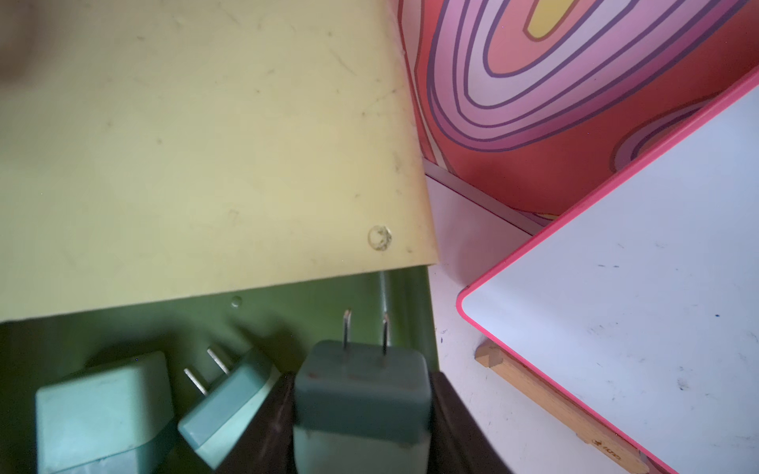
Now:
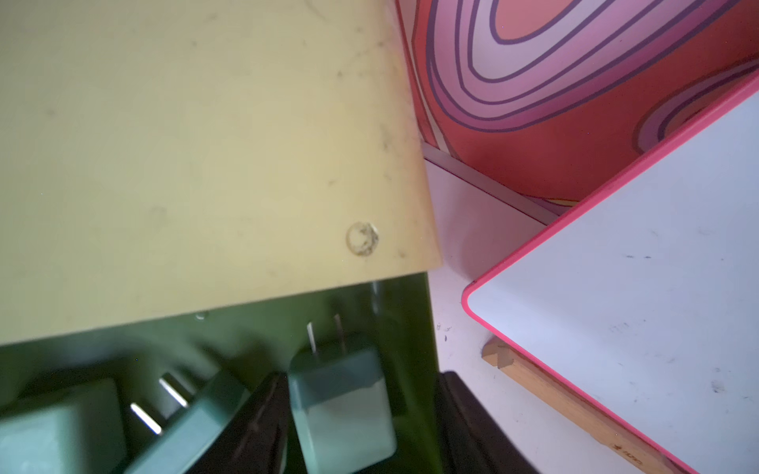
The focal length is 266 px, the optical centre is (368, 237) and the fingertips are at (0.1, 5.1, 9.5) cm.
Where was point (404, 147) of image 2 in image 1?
[411, 170]
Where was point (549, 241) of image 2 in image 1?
[533, 250]
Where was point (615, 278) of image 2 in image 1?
[591, 284]
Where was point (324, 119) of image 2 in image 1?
[349, 152]
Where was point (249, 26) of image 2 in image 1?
[293, 81]
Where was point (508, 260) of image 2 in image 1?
[499, 266]
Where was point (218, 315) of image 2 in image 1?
[251, 303]
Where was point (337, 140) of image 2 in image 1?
[358, 168]
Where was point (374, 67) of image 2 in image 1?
[389, 109]
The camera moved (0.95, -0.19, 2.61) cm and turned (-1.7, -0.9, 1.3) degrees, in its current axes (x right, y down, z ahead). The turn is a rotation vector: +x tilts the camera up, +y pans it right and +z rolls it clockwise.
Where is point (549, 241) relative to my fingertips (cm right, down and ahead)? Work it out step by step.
Match in image 1: (533, 250)
Lens distortion: small
Without the rotation = (533, 250) rotated by (1.7, 0.9, -1.3) degrees = (539, 238)
Parallax in x = 539 - 549 = -10 px
Pixels from centre = 539 - 368 = 171 px
Depth = (focal length * move right - pixels from centre * move ahead) / parallax = (266 * 0.95 - 171 * 2.61) / (-10) = (252.7 - 446.31) / (-10) = -193.61 / (-10) = 19.4 cm
Right of the camera = (x - centre x) * depth / focal length = (549 - 368) * 19.4 / 266 = 13.2 cm
Down from the camera = (y - centre y) * depth / focal length = (241 - 237) * 19.4 / 266 = 0.3 cm
From the fingertips = (right, down, depth) - fingertips = (13.2, 0.3, 19.4) - (0.1, 5.1, 9.5) = (13.1, -4.8, 9.9) cm
Is that point where the fingertips would close? no
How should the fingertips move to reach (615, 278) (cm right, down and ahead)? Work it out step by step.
Match in image 1: (591, 284)
Lens distortion: small
Without the rotation = (591, 284) rotated by (1.7, 0.9, -1.3) degrees = (598, 271)
Parallax in x = 598 - 615 = -17 px
Pixels from centre = 598 - 368 = 230 px
Depth = (focal length * move right - pixels from centre * move ahead) / parallax = (266 * 0.95 - 230 * 2.61) / (-17) = (252.7 - 600.3) / (-17) = -347.6 / (-17) = 20.4 cm
Right of the camera ~ 19.0 cm
Down from the camera ~ 3.0 cm
From the fingertips = (right, down, depth) - fingertips = (19.0, 3.0, 20.4) - (0.1, 5.1, 9.5) = (18.9, -2.1, 10.9) cm
Is that point where the fingertips would close? no
